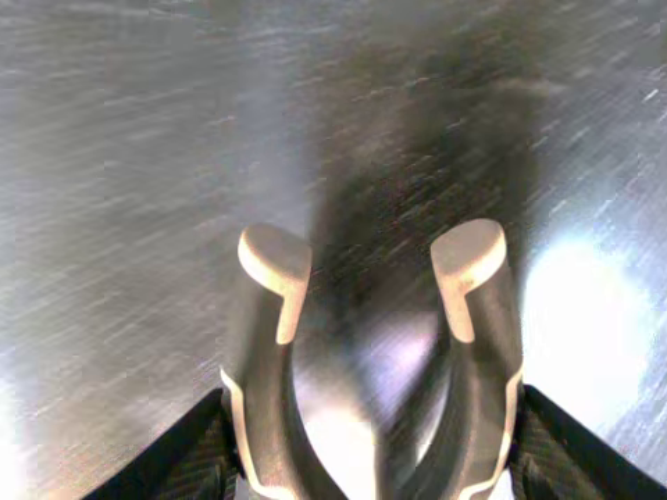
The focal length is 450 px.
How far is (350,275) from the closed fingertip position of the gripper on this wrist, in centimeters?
3.9

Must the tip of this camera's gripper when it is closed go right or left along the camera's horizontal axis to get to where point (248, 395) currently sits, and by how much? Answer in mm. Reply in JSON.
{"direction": "left", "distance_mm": 22}

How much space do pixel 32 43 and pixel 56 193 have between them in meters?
0.04

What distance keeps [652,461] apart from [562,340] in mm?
47

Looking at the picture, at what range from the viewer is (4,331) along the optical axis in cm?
15.4

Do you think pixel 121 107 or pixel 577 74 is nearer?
pixel 577 74

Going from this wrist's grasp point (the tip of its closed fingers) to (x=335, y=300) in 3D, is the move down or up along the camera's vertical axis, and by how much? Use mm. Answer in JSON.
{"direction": "up", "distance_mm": 22}

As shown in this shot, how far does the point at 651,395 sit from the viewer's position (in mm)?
115

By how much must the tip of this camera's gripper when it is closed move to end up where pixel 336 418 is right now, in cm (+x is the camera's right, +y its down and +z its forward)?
(-0.5, 1.6, 4.2)

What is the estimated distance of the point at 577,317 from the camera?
0.370ft

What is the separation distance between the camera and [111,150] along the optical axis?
0.12 meters

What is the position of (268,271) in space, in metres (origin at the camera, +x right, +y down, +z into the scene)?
(-0.011, 0.004, 0.076)

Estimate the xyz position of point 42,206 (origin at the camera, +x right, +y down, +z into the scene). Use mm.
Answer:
(-84, -13, 135)

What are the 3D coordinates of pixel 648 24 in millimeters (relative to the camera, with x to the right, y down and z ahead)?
(66, -47, 90)

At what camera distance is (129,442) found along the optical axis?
15.9cm

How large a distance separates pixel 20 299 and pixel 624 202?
0.578 feet

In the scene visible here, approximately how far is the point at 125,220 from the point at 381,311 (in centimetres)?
7.7

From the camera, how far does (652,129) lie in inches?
3.77

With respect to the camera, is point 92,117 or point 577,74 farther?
point 92,117

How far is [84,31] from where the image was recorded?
0.380 feet

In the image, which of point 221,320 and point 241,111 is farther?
point 221,320

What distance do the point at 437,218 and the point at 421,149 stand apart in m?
0.02

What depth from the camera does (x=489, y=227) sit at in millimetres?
80

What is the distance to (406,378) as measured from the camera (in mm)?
129

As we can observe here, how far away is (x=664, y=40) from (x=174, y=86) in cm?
11.3
